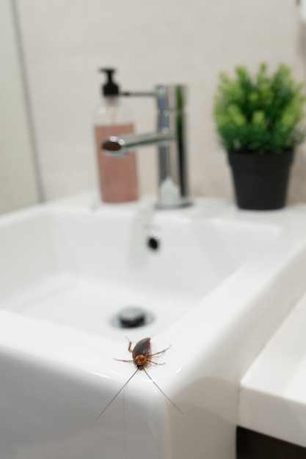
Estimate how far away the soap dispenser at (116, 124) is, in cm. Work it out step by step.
Edges: (106, 68), (120, 203)
Real span ~ 24.4 cm
Span in pixels = sqrt((120 - 106)**2 + (203 - 68)**2) = 136 px
Focal length ~ 430 px
Depth = focal length * real span / span in pixels = 430 * 24.4 / 136 = 77.1 cm
